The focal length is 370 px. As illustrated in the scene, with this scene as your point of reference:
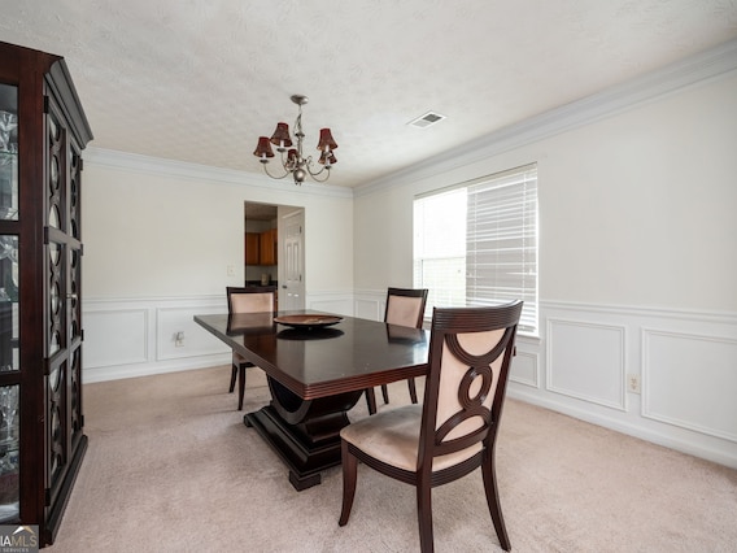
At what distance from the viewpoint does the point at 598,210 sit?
269 centimetres

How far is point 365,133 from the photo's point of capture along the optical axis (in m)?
3.32

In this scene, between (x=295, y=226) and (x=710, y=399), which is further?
(x=295, y=226)

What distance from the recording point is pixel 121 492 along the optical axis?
1.85 m

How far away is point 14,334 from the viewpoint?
1.44m

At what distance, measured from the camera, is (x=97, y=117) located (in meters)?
3.02

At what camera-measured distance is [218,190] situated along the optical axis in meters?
4.49

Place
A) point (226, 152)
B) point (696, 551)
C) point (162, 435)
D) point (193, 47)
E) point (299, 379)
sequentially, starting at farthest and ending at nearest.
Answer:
1. point (226, 152)
2. point (162, 435)
3. point (193, 47)
4. point (696, 551)
5. point (299, 379)

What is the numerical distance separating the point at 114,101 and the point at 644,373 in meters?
4.25

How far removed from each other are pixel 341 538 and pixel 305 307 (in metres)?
3.76

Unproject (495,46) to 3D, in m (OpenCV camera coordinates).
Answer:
(0.72, -1.31, 2.07)

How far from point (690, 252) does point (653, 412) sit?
1.06m

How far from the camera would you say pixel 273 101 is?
2.72m

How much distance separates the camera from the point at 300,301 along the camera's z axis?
5331mm

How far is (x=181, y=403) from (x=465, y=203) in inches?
129

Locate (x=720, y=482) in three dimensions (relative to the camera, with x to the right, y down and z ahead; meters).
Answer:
(1.88, 1.10, 1.93)

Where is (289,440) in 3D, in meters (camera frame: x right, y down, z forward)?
(-0.46, 0.96, 2.14)

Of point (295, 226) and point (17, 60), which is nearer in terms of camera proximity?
point (17, 60)

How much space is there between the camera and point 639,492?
1.84 meters

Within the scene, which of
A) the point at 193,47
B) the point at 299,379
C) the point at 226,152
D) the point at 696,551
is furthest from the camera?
the point at 226,152

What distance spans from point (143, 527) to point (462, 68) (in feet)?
9.69

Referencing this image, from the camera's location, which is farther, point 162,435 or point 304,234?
point 304,234

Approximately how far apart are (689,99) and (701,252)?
0.96 metres
